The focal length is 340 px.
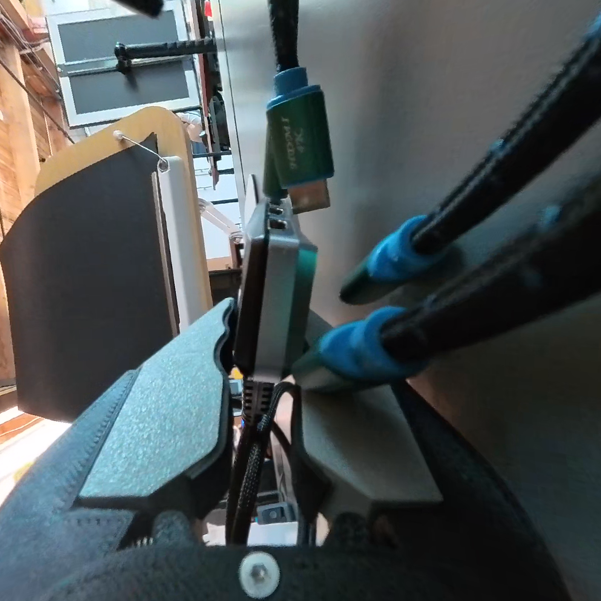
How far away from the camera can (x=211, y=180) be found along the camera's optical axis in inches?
181.80

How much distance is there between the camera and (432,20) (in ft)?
0.271

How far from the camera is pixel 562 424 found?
5.9cm

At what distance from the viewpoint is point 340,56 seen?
0.131m

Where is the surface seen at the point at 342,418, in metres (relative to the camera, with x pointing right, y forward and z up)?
(0.009, 0.079, -0.028)

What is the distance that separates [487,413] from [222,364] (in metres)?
0.068

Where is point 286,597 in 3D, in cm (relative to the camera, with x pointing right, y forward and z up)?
(-0.2, 4.3, -4.2)

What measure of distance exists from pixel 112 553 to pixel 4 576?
1.8 cm

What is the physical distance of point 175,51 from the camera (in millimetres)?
798

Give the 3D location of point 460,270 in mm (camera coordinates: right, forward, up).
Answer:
(34, 80, 6)

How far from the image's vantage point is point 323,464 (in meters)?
0.067

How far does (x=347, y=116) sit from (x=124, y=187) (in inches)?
11.85

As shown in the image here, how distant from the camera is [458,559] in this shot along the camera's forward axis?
0.054 metres

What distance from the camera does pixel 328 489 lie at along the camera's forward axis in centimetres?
6.6

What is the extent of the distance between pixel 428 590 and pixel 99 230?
0.415 meters

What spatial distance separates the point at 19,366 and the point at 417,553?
66.3cm

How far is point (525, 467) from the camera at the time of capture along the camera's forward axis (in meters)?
0.067

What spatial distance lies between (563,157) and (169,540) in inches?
3.33
